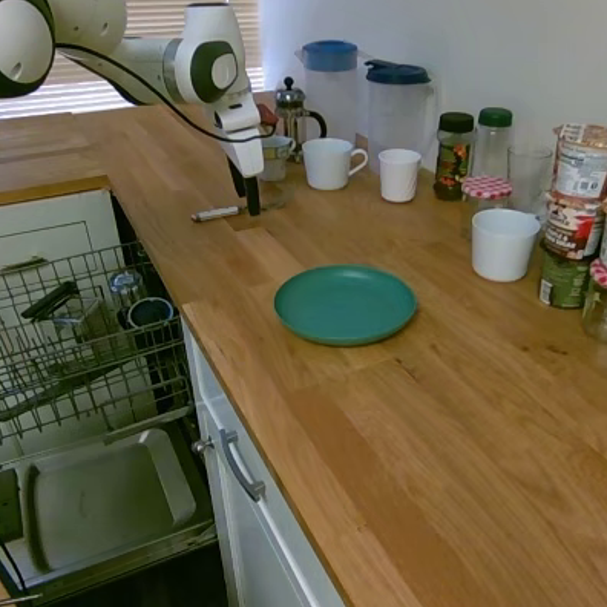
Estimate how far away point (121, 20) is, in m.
0.683
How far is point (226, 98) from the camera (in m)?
0.962
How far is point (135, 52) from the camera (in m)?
0.874
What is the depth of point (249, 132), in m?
0.962
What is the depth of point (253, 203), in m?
1.072
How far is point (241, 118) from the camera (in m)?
0.947
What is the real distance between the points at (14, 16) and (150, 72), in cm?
38.3
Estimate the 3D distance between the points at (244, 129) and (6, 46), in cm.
48.6
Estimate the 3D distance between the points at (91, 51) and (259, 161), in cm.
33.9
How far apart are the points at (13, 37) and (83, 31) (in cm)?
16.5
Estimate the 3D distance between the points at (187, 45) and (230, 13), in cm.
11.4
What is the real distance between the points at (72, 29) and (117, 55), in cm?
22.9
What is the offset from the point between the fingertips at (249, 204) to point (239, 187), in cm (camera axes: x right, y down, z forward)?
-2.0, -3.6, 1.7
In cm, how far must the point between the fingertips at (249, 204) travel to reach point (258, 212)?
4.8
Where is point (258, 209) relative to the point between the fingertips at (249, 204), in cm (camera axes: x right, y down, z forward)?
2.4, 1.6, -4.2
